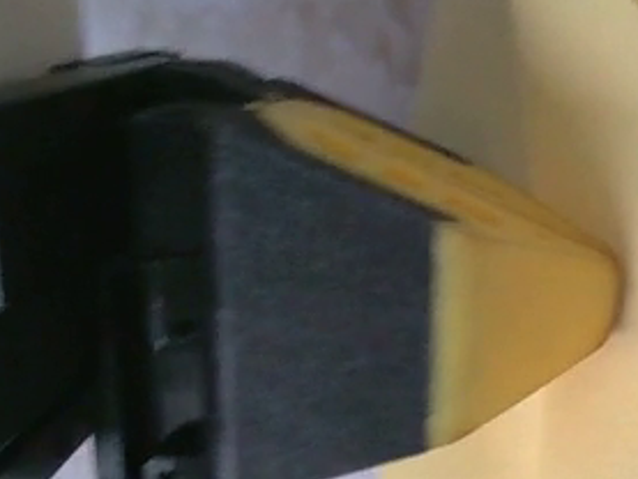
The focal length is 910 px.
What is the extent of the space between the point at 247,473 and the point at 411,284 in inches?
1.53

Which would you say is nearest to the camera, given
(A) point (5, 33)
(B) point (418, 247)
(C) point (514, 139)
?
(B) point (418, 247)

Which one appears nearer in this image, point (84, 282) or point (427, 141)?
point (84, 282)

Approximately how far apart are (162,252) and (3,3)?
46mm

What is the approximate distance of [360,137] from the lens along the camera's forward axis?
0.152m

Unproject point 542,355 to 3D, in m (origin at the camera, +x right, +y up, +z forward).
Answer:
(0.034, -0.018, 0.136)

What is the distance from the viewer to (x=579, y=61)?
0.513 feet

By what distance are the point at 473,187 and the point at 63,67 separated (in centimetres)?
6.8

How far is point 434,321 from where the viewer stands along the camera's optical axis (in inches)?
4.98

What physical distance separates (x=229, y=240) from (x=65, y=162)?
23 mm

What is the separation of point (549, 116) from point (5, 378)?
0.325 feet

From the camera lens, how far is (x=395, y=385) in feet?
0.427

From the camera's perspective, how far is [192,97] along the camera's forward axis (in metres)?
0.152

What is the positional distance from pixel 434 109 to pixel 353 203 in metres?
0.071

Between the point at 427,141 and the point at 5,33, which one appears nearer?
the point at 5,33

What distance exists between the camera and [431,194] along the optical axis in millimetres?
134

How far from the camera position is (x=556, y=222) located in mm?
152

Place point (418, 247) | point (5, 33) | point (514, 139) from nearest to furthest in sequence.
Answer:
point (418, 247)
point (5, 33)
point (514, 139)

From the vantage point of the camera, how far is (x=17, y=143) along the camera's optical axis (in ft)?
0.378

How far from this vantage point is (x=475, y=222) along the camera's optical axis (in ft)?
0.421

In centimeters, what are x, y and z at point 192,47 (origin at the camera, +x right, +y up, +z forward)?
(-3.6, 5.7, 28.0)

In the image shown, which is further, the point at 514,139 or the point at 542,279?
the point at 514,139

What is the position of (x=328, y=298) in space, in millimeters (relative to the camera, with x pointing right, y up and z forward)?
(2, -8, 128)
